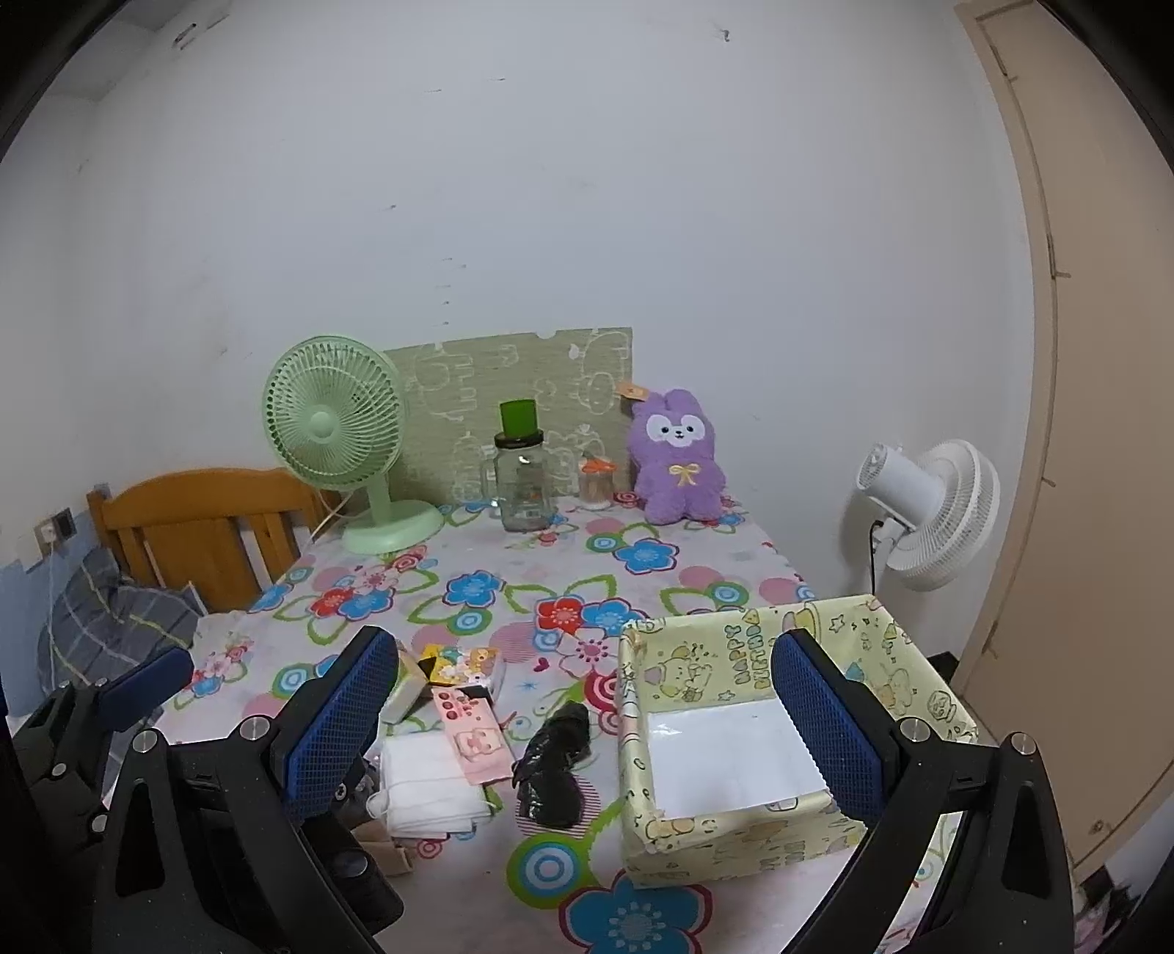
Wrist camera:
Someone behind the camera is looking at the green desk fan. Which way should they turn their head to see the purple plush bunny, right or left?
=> right
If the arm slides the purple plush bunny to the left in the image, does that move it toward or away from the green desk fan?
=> toward
